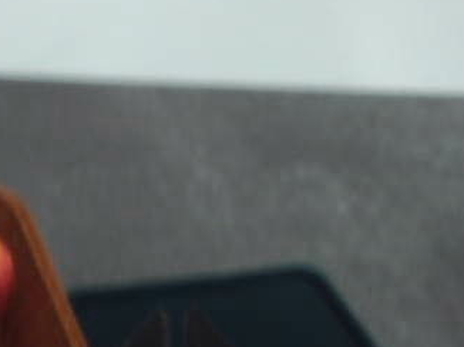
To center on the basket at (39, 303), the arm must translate left.
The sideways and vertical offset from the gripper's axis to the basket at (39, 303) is 9.8 cm to the left and 17.5 cm down.
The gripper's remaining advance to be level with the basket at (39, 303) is 29.1 cm.
